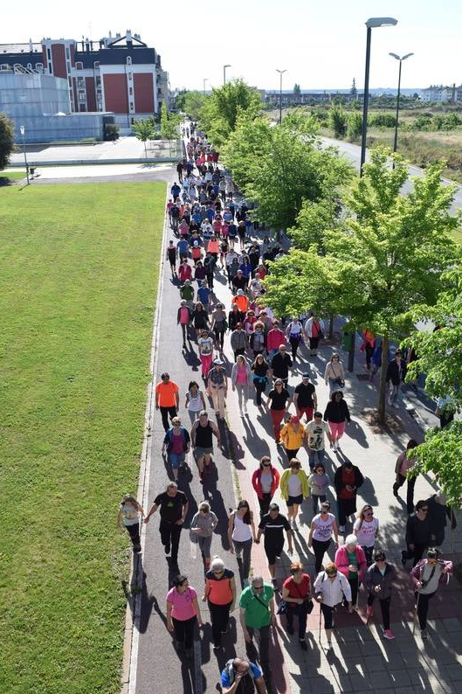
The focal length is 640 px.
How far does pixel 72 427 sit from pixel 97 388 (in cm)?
196

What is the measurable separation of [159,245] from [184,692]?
23529 millimetres

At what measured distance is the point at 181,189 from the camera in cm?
4064

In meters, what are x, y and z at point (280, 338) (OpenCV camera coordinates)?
(1.20, -0.20, 15.29)

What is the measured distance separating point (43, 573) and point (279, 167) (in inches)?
625

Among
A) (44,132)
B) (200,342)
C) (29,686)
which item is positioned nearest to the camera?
(29,686)

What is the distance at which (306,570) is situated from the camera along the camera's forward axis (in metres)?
9.10

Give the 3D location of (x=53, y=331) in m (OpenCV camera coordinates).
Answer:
(-5.23, -0.45, 18.78)

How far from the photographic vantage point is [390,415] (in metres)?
13.6

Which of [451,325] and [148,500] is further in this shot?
[148,500]

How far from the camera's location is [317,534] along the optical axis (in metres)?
8.56

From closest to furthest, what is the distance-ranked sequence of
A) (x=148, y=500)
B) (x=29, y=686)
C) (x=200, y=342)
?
(x=29, y=686)
(x=148, y=500)
(x=200, y=342)

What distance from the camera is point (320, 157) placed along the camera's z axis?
21385 millimetres

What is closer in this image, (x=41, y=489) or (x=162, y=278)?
(x=41, y=489)

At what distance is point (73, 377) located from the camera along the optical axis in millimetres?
15617

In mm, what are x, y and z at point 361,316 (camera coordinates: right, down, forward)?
(2474, -573, 12054)

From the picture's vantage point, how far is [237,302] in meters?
17.2

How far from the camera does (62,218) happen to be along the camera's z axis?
34.9 meters

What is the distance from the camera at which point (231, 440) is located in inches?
498

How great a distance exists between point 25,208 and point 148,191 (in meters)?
8.48

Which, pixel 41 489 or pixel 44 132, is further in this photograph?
pixel 44 132

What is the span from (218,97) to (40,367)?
123 feet

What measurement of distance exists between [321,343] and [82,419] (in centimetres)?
746
